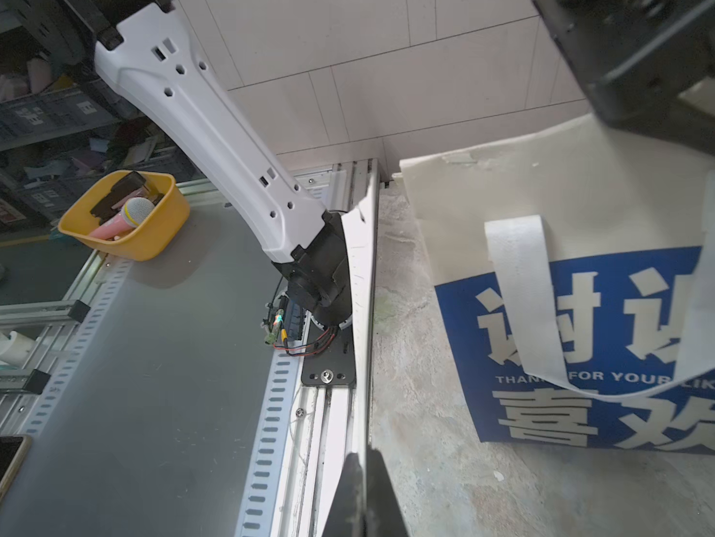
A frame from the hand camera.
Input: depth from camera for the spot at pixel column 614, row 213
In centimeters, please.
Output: 13.4 cm
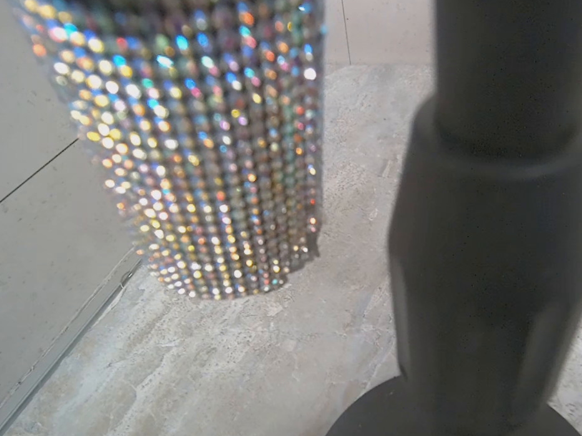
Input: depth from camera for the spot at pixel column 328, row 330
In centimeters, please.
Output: 20.7 cm
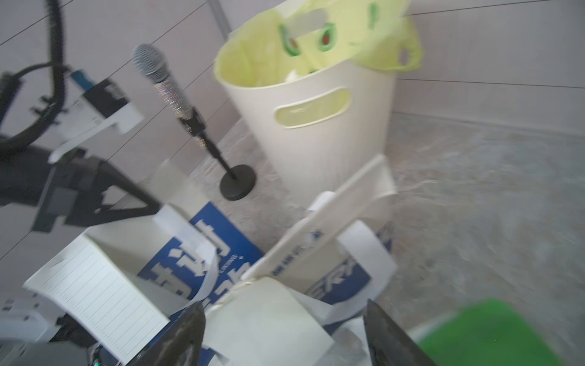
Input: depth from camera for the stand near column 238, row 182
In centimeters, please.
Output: 59.7 cm
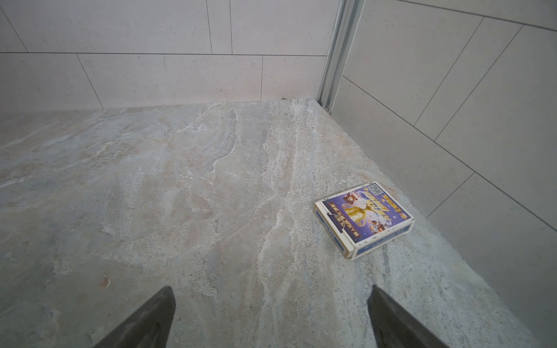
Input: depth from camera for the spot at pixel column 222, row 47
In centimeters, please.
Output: 36.3 cm
